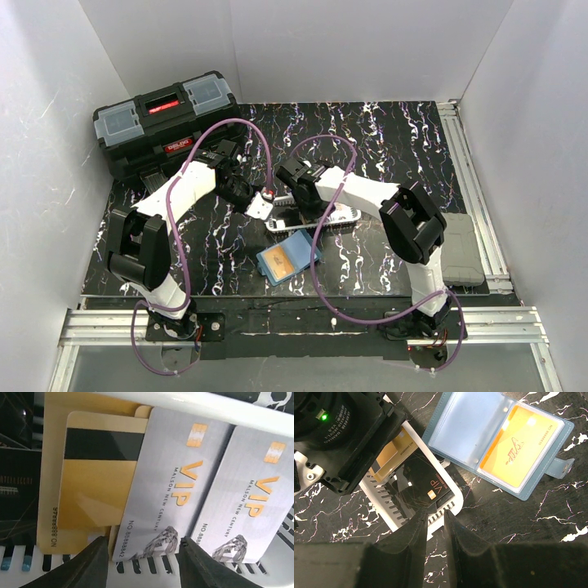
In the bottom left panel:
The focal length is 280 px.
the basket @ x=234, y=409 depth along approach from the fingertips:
1.0 centimeters
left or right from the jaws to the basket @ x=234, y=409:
right
